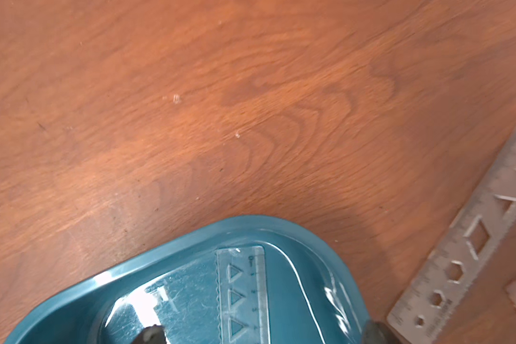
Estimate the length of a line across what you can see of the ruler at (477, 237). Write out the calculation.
Actual span: about 3.3 cm
Edge pixels: (453, 221), (495, 249)
Apparent span = sqrt((495 - 453)^2 + (249 - 221)^2) = 50 px
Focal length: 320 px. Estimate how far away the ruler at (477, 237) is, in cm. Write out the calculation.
Depth = focal length * actual span / apparent span = 320 * 3.3 / 50 = 21.1 cm
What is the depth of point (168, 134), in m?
0.200
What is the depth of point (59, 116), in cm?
19.6
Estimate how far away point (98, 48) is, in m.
0.200
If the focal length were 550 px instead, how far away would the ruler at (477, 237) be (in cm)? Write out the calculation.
Depth = focal length * actual span / apparent span = 550 * 3.3 / 50 = 36.3 cm
